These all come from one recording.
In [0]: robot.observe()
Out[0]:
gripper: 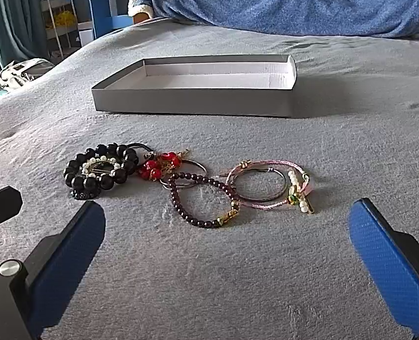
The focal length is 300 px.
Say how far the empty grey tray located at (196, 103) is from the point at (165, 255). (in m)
~0.236 meters
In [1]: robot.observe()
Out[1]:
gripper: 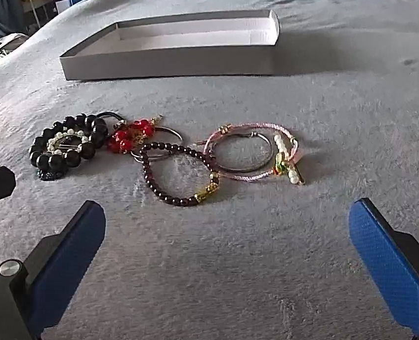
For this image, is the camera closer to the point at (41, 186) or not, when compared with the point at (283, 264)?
No
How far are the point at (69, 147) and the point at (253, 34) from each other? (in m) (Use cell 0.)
~0.784 meters
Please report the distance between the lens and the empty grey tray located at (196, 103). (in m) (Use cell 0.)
~0.391 meters
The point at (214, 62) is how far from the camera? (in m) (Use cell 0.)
~0.541 meters
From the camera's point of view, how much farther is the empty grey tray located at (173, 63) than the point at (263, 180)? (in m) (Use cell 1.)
~0.131 meters
